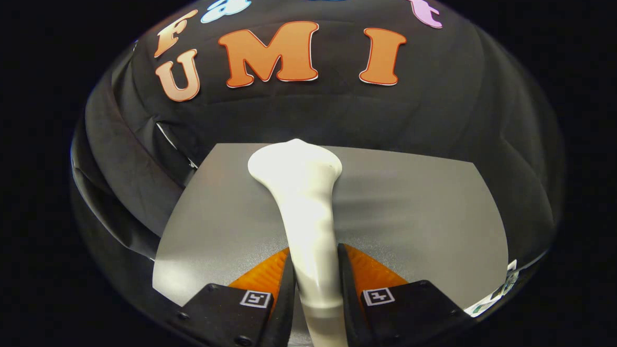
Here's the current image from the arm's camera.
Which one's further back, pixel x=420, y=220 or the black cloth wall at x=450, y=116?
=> The black cloth wall at x=450, y=116
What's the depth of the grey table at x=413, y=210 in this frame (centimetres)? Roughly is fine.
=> 19 cm
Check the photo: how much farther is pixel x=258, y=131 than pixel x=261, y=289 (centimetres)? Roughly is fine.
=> 74 cm
